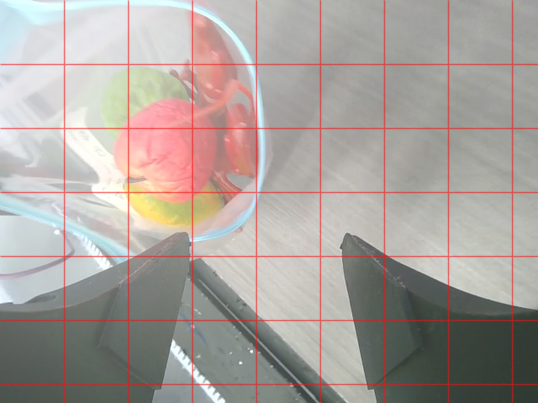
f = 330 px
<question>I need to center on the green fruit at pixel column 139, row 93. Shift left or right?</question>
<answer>left</answer>
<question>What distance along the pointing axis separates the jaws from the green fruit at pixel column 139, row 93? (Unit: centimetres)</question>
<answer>about 12.6 cm</answer>
